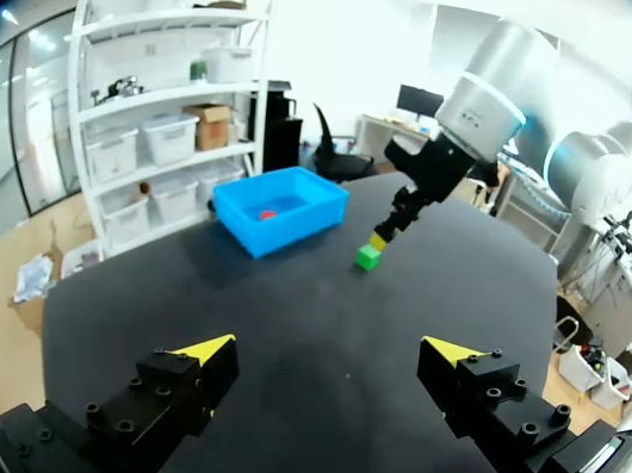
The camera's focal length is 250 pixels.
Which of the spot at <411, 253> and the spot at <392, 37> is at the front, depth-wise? The spot at <411, 253>.
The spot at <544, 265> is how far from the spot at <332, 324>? 0.689 meters.
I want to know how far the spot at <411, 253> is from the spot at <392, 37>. 3.200 meters.
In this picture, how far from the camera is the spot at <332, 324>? 0.328 meters.
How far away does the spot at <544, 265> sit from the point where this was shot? 0.518 meters.
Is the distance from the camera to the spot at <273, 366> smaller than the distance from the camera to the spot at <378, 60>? Yep.
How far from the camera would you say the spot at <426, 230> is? 0.572 meters.
